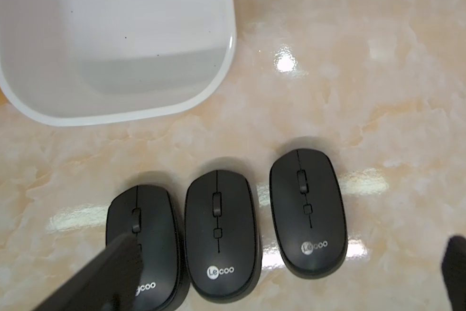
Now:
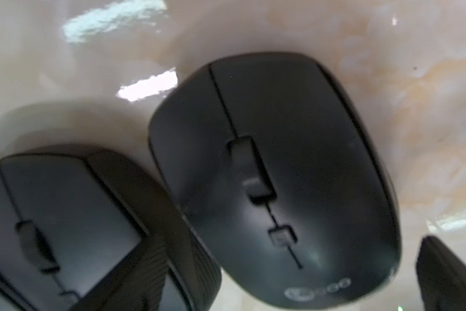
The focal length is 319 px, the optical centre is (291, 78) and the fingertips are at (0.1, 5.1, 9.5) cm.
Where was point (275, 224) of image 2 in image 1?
[306, 203]
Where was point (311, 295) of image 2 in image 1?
[311, 249]
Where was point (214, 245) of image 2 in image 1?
[278, 214]
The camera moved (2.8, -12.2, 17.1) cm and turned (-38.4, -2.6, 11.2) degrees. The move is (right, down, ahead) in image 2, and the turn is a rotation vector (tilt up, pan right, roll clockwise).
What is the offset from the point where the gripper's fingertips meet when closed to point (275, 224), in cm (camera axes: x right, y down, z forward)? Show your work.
Same point in image 1: (306, 203)
Lens distortion: small
Without the rotation = (306, 203) rotated by (38.4, 2.6, -11.2) degrees = (323, -25)
Parallax in y = -25 - 224 = -249 px
Pixels from centre = -25 - 78 = -103 px
Depth = (focal length * move down - pixels from centre * move ahead) / parallax = (319 * (-12.2) - (-103) * 17.1) / (-249) = (-3891.8 - (-1761.3)) / (-249) = -2130.5 / (-249) = 8.6 cm
Right of the camera ≈ -0.4 cm
Down from the camera ≈ 3.7 cm
Offset = (right, down, depth) - fingertips = (-0.4, 3.7, 8.6) - (0.1, 5.1, 9.5) = (-0.5, -1.4, -0.9) cm
Would the fingertips close on that exact spot? maybe
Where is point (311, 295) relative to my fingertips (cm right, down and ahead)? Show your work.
Same point in image 1: (311, 249)
Lens distortion: small
Without the rotation = (311, 249) rotated by (38.4, 2.6, -11.2) degrees = (333, 14)
Parallax in y = 14 - 295 = -281 px
Pixels from centre = 14 - 78 = -64 px
Depth = (focal length * move down - pixels from centre * move ahead) / parallax = (319 * (-12.2) - (-64) * 17.1) / (-281) = (-3891.8 - (-1094.4)) / (-281) = -2797.4 / (-281) = 10.0 cm
Right of the camera ≈ 0.6 cm
Down from the camera ≈ 6.3 cm
Offset = (right, down, depth) - fingertips = (0.6, 6.3, 10.0) - (0.1, 5.1, 9.5) = (0.5, 1.2, 0.5) cm
Would the fingertips close on that exact spot? maybe
